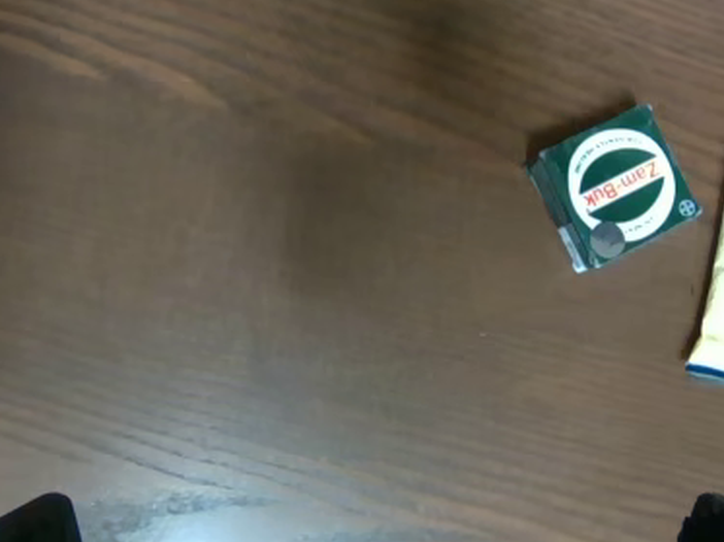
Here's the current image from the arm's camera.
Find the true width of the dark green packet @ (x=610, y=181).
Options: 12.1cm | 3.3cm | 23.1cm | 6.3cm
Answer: 6.3cm
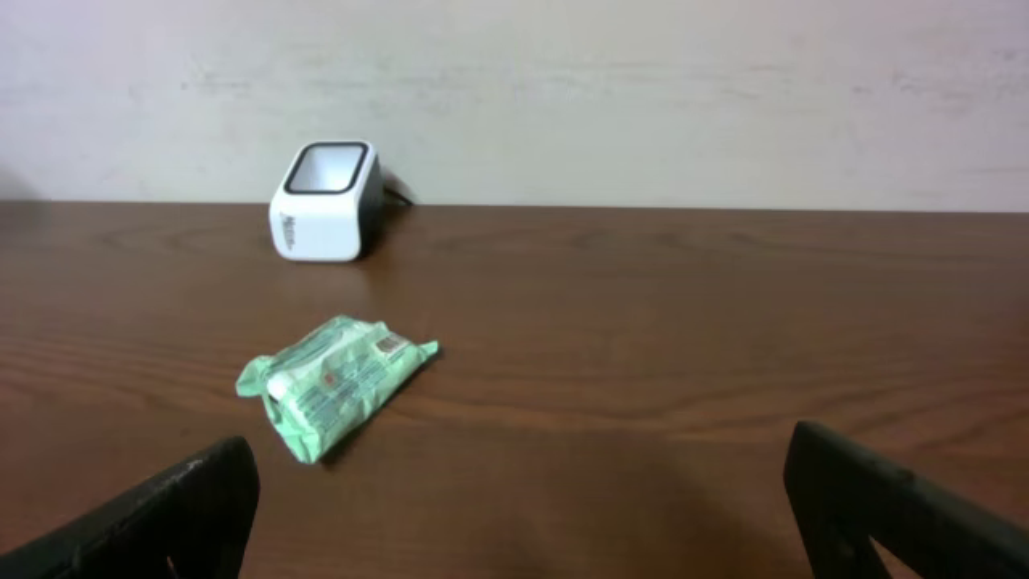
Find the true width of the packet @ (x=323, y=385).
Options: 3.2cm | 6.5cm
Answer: 6.5cm
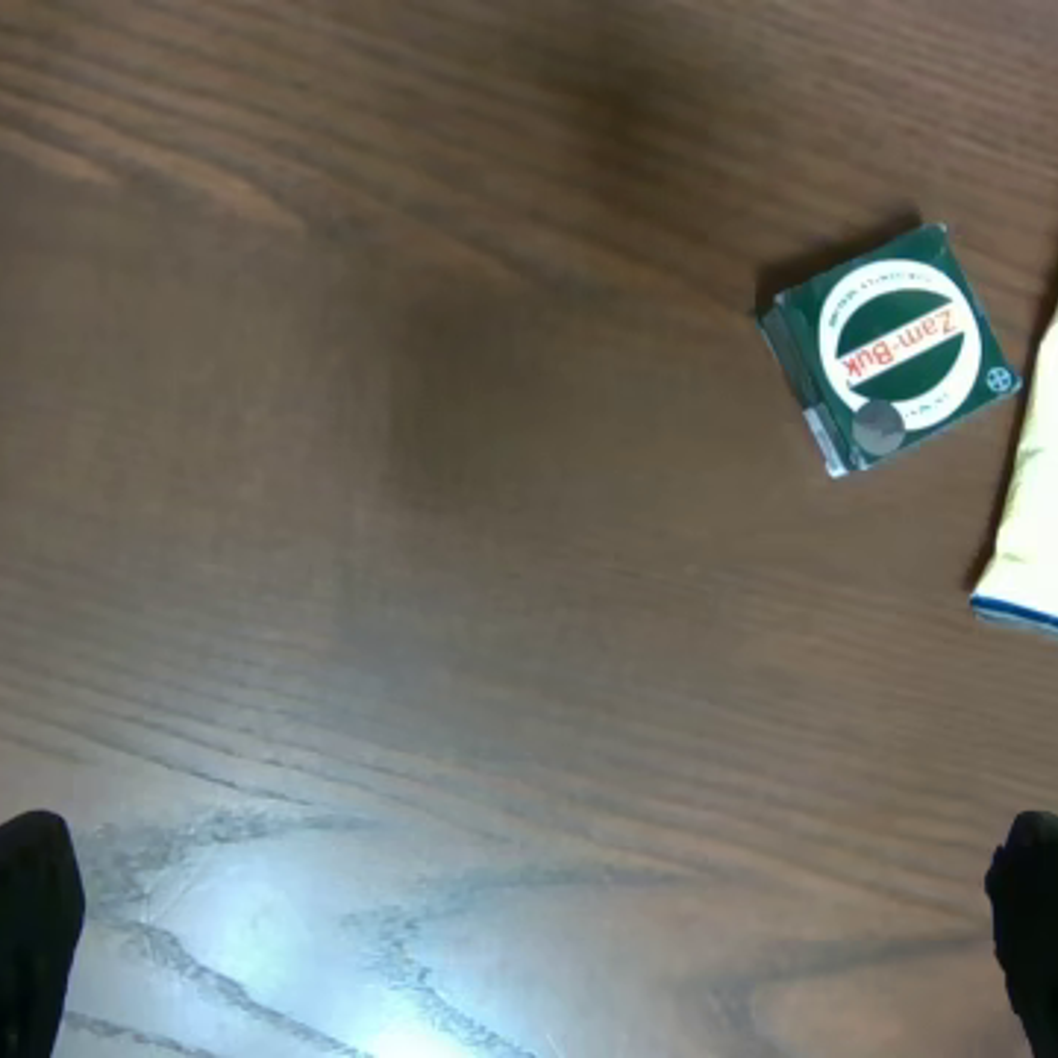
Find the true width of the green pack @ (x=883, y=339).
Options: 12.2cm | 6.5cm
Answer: 6.5cm
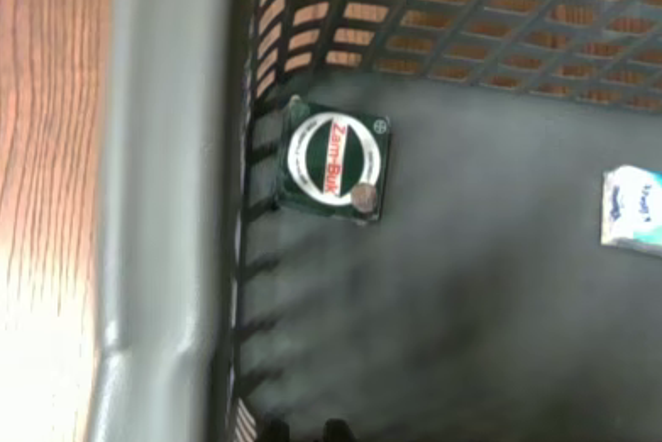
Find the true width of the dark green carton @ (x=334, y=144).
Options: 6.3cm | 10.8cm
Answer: 6.3cm
